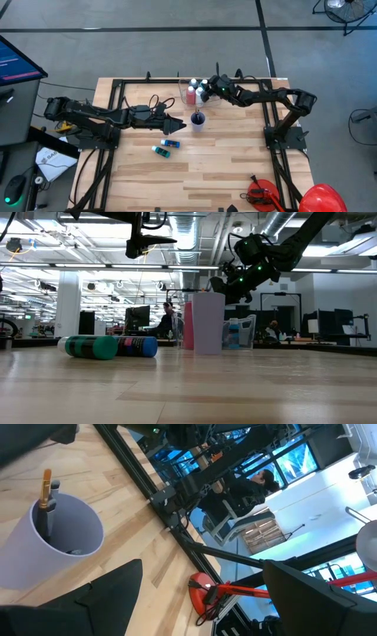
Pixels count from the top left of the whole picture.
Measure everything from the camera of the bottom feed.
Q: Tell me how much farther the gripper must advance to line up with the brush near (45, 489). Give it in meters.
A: roughly 0.087 m
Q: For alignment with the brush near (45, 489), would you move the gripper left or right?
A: left
